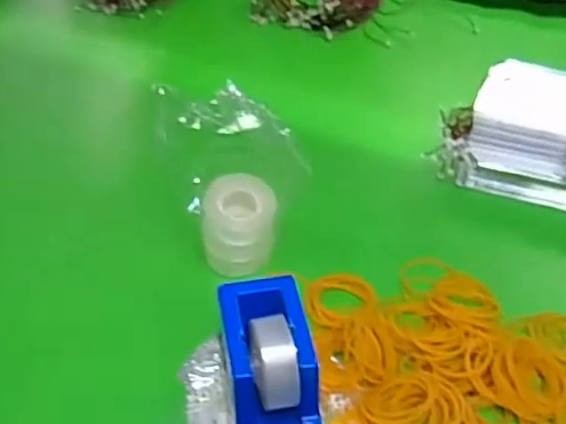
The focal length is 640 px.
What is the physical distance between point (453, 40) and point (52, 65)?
56.9 cm

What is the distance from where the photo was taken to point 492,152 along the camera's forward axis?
0.560m

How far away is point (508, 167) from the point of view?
55.6 centimetres

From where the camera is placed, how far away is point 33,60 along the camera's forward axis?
0.934 metres

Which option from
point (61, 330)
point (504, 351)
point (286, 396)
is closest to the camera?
point (286, 396)

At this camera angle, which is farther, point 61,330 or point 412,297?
point 61,330

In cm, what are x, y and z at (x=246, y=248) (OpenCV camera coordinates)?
(-2.8, 2.7, 47.6)

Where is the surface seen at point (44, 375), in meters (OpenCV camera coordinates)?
(-0.379, 0.259, 0.990)

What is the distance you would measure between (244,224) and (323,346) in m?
0.105

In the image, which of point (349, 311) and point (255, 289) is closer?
point (255, 289)

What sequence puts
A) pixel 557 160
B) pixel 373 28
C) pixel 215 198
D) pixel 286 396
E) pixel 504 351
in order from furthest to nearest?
pixel 373 28
pixel 557 160
pixel 215 198
pixel 504 351
pixel 286 396

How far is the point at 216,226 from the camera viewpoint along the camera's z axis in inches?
18.52

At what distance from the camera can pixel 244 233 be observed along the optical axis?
474 mm

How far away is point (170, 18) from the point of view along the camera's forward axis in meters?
0.772

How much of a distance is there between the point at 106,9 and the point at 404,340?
556mm

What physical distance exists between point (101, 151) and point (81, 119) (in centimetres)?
5.8

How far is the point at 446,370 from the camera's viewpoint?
41.8 centimetres

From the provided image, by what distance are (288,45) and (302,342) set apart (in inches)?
18.64

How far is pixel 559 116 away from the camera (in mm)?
549

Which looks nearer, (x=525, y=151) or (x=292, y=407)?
(x=292, y=407)

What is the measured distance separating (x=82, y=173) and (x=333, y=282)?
65.7 cm

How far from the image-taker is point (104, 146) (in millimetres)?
991

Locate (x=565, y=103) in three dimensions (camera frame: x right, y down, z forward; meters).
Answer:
(0.235, -0.091, 0.558)
